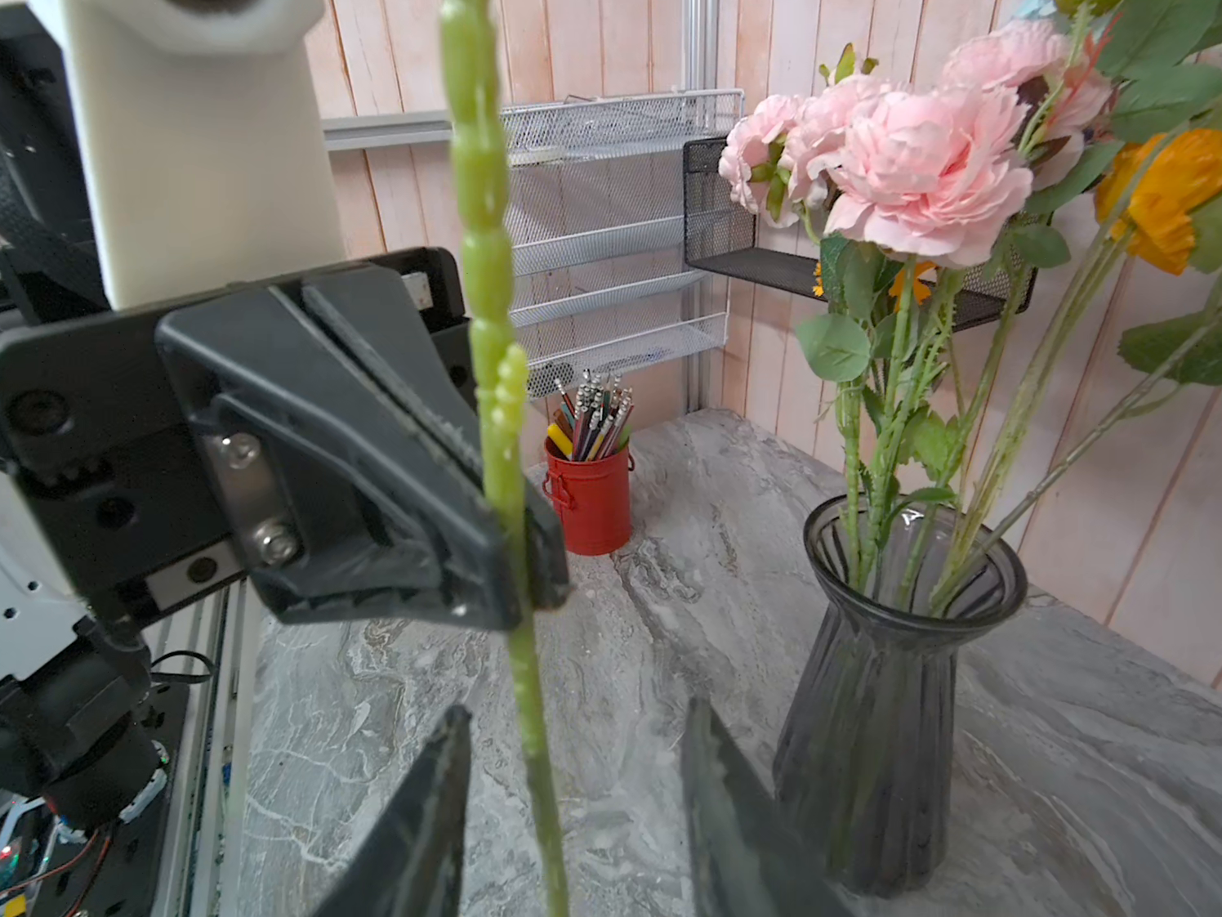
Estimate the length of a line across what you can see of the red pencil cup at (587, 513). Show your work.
True size ≈ 11.0 cm
Edge pixels: (587, 555), (588, 461)
Apparent size = sqrt((588 - 587)^2 + (555 - 461)^2) = 94 px
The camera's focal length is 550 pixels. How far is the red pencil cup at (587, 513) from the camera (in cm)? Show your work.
Depth = focal length * true size / apparent size = 550 * 11.0 / 94 = 64.4 cm
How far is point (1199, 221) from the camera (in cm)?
24.4
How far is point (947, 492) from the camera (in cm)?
29.3
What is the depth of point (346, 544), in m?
0.116
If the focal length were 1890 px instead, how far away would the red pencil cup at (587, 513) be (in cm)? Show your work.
Depth = focal length * true size / apparent size = 1890 * 11.0 / 94 = 221.2 cm
